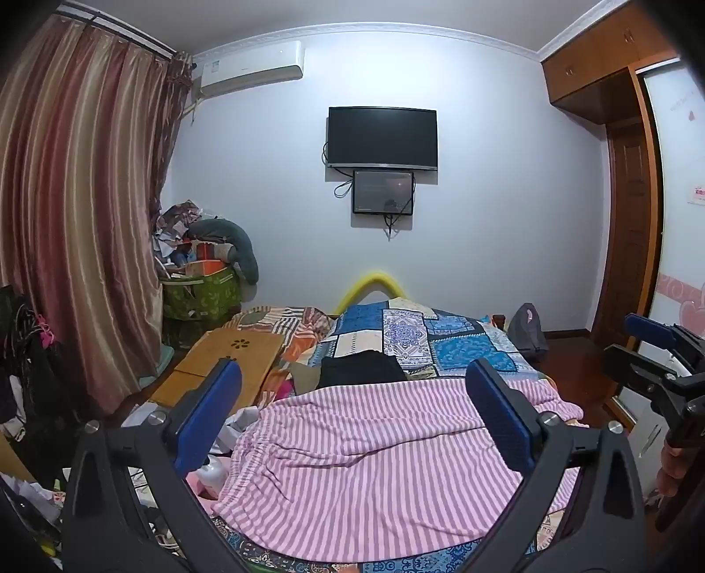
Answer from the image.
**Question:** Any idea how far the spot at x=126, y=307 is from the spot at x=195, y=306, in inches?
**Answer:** Roughly 18.9 inches.

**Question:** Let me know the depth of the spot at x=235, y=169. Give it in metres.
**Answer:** I'd estimate 1.732 metres.

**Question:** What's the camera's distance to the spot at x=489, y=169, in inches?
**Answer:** 63.6 inches, roughly.

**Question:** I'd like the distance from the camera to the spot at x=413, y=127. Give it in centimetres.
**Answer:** Looks like 152.4 centimetres.

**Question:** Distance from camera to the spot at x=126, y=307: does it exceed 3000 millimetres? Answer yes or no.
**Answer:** No

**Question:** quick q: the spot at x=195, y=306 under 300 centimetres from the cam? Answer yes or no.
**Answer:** Yes

